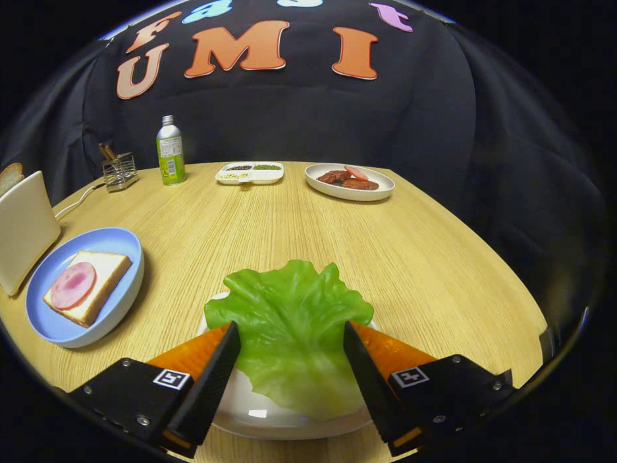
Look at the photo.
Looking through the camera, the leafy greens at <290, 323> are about 5.2 inches away.
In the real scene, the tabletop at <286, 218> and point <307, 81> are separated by 23.6 inches, point to point.
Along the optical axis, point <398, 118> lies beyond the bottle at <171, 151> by 9.1 inches.
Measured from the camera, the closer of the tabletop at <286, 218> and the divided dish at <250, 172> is the tabletop.
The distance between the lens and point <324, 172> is 21.1 inches.
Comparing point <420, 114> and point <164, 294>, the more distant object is point <420, 114>.
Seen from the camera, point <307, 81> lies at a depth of 21.7 inches.
